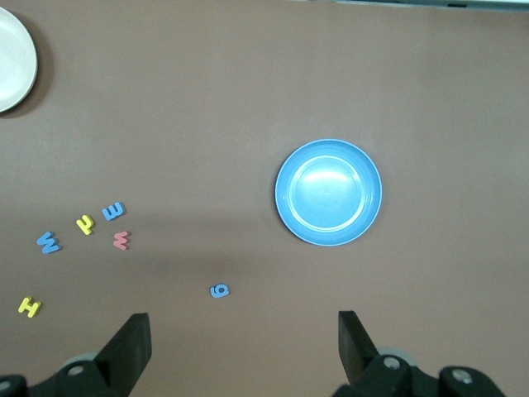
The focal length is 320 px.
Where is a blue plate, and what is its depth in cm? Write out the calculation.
Position in the image: (327, 185)
Endpoints: (275, 192), (381, 192)
Size in the image = 381 - 275 = 106 px
Actual size ≈ 19.5 cm
Depth = focal length · actual size / size in the image = 320 · 19.5 / 106 = 58.9 cm
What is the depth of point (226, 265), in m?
0.616
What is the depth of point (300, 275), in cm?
61.8
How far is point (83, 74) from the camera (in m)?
0.594
